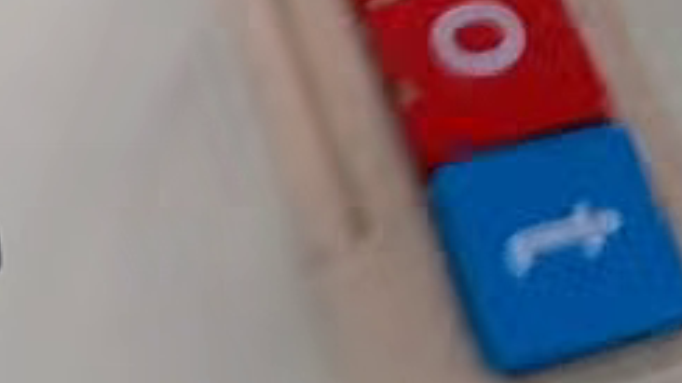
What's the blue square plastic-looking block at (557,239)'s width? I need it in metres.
It measures about 0.026 m.

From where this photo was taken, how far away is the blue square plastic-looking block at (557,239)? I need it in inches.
Close to 5.3 in.

